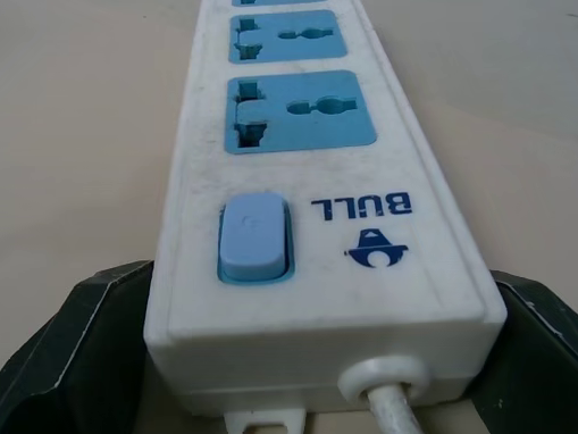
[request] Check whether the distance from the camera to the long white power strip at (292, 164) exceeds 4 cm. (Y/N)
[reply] Y.
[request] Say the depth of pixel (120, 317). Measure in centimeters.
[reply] Roughly 7.3 cm.
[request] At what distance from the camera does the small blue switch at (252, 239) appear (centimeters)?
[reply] Roughly 7.2 cm.
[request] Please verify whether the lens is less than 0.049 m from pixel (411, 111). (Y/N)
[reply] N.
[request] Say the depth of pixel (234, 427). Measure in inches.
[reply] Roughly 3.2 in.
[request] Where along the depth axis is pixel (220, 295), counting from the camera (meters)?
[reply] Roughly 0.069 m.
